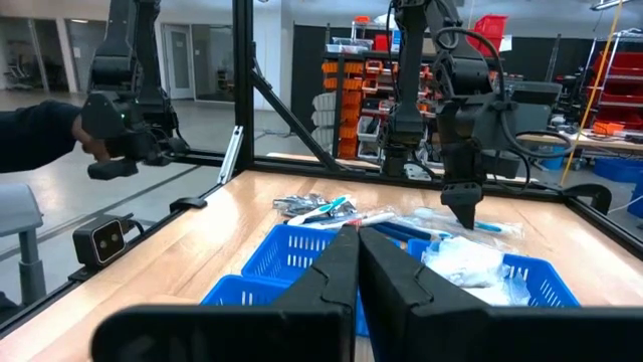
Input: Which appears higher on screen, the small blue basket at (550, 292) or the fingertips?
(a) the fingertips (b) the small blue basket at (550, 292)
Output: a
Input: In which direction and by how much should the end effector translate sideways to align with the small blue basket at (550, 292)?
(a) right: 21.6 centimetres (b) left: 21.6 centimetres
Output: a
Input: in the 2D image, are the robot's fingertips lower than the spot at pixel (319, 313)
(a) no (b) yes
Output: a
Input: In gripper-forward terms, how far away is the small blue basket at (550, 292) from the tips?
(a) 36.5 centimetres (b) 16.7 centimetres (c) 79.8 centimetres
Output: b
